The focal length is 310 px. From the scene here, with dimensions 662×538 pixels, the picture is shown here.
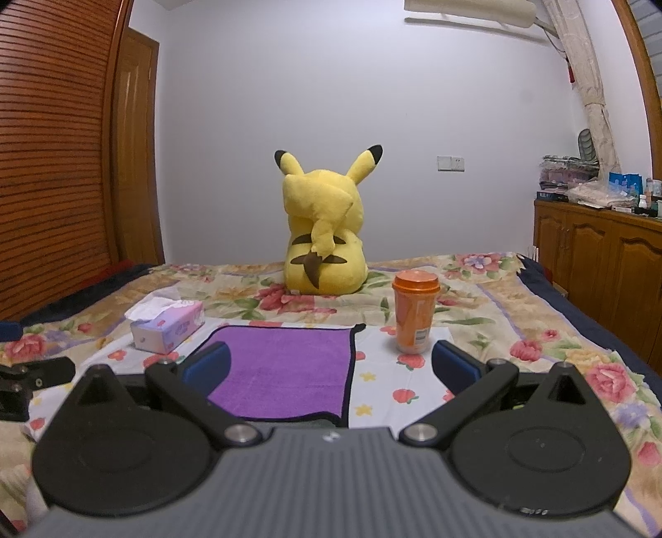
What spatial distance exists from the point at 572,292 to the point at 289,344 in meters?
1.501

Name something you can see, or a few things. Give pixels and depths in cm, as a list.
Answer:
- cup (415, 317): 48.0 cm
- tissue box (168, 327): 50.6 cm

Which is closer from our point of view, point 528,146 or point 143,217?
point 528,146

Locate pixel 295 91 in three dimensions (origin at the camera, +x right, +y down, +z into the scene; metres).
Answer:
(-0.226, -1.095, 1.620)

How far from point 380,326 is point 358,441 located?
57.6cm

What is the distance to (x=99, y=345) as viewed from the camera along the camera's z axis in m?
0.529

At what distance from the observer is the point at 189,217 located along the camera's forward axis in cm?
191.0

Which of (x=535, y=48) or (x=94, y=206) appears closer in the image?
(x=94, y=206)

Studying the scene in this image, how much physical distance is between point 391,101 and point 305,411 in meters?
1.742

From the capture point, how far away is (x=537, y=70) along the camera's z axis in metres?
1.359

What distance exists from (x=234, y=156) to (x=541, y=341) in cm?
185.1

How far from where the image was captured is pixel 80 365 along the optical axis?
42.1 centimetres

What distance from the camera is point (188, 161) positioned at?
71.01 inches

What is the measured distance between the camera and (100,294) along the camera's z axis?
0.741 metres

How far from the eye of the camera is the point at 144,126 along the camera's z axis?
1631mm

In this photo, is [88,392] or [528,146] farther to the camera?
[528,146]

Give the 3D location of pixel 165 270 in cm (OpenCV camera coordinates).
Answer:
(-63.0, -0.4, 103.8)

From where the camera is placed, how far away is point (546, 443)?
44 mm
